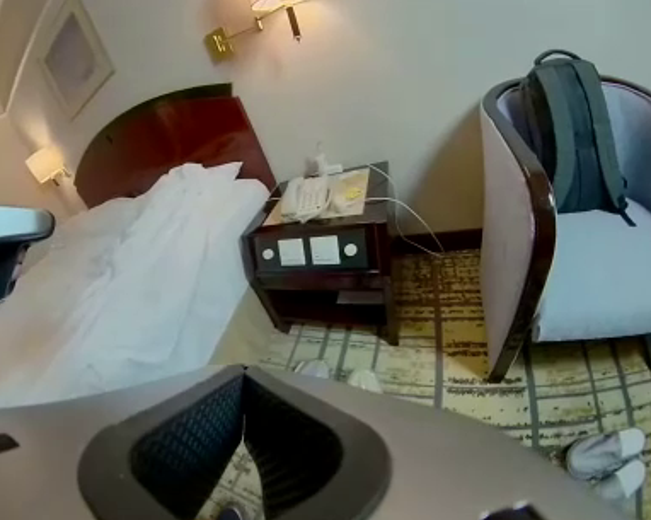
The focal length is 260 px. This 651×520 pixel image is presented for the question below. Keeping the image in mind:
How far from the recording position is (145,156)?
122.9cm

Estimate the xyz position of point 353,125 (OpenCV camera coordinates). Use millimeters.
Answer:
(136, -534, 990)

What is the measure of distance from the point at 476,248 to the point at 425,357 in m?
0.624

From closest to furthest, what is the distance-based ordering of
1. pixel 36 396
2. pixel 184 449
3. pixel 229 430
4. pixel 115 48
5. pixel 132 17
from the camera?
pixel 184 449 → pixel 229 430 → pixel 36 396 → pixel 132 17 → pixel 115 48

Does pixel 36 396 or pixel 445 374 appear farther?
pixel 445 374

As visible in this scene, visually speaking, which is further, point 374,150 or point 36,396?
point 374,150

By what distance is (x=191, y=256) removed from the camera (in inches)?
27.95

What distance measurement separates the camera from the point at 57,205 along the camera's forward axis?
1.798 metres

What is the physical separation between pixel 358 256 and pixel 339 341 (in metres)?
0.443

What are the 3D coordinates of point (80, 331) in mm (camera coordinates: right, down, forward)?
(-591, 204, 449)

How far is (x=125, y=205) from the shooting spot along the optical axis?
3.777ft

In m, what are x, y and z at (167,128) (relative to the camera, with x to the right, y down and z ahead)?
(-0.805, -0.710, 1.085)

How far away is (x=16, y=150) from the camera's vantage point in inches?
51.02

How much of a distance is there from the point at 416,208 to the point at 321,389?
3.988ft

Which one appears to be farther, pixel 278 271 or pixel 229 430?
pixel 278 271

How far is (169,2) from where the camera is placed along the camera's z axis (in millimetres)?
659

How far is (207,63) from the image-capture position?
2.821 ft

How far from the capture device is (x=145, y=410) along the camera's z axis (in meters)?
0.055

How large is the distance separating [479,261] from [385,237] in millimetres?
709

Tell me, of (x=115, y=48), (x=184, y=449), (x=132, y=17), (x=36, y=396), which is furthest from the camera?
(x=115, y=48)

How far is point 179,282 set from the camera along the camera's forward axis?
2.130 ft

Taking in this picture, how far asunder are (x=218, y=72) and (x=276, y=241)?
2.635ft

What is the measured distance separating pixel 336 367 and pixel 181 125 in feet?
4.411
